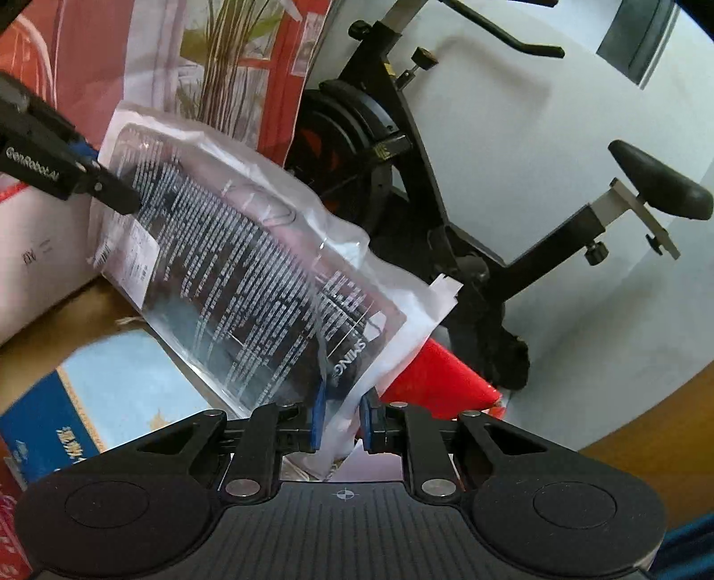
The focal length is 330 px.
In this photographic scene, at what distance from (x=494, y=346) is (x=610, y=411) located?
513 millimetres

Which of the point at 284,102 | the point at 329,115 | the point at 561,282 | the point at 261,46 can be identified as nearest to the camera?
the point at 261,46

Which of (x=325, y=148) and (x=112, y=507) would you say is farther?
(x=325, y=148)

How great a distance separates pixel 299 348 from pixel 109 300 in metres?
0.19

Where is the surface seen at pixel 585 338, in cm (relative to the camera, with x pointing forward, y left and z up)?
(76.6, -70.0, -7.3)

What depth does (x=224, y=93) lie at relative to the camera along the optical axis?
49.3cm

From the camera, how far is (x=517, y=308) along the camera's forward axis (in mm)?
989

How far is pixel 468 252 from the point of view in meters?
0.69

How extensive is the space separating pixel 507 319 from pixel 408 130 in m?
0.70

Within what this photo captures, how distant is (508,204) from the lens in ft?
2.73

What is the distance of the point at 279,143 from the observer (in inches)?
27.38

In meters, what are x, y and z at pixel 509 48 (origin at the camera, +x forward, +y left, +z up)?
(0.582, -0.442, 0.692)

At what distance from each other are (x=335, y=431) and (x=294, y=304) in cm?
5.9

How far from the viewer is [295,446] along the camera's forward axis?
0.293ft

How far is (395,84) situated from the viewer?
0.61 m

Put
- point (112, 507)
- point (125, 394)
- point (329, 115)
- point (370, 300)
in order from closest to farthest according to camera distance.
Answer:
point (112, 507), point (370, 300), point (125, 394), point (329, 115)

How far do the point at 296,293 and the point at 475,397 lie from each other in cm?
10.1

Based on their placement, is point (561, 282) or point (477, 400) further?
point (561, 282)

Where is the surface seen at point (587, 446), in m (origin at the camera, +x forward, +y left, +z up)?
(0.459, -0.459, -0.248)

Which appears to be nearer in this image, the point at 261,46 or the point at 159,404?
the point at 159,404

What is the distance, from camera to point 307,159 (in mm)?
819

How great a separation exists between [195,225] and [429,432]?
14.8 centimetres

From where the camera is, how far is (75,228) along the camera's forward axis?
0.19 meters
